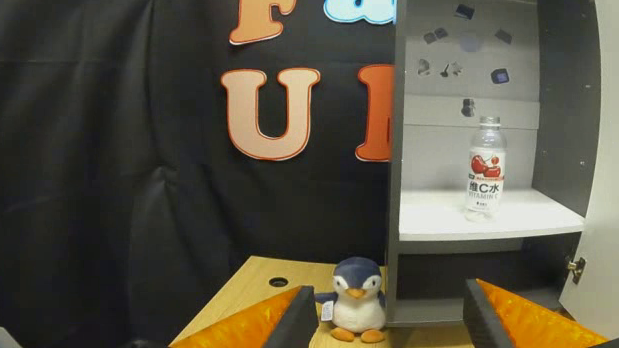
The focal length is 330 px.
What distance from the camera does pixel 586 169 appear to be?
1.342 ft

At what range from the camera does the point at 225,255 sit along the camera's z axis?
1152 millimetres

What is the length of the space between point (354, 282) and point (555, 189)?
476 millimetres

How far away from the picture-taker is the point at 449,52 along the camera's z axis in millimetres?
639

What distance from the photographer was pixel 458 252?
2.382ft

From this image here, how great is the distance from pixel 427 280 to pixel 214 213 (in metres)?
0.76

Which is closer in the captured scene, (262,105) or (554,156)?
(554,156)

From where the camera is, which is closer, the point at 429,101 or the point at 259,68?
the point at 429,101

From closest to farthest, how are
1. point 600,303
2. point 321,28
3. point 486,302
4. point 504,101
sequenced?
point 486,302
point 600,303
point 504,101
point 321,28

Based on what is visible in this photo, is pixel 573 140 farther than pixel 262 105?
No

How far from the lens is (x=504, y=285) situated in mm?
551

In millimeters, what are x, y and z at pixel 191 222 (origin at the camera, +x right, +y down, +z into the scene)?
(-430, 200, 1090)

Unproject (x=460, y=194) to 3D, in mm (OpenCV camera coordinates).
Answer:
(333, 58, 654)

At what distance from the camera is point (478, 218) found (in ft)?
1.61

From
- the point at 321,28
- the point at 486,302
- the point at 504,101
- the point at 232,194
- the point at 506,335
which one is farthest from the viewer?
the point at 232,194

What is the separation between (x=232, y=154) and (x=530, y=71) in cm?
91.5

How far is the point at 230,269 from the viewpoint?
3.838 feet

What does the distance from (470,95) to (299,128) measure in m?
0.50

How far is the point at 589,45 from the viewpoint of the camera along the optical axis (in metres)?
0.36

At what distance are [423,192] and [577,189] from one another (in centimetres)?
34.0

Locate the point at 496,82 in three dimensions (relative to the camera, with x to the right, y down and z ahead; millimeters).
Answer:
(428, -241, 620)

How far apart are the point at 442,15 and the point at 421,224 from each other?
0.55 metres

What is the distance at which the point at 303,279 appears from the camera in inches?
36.61
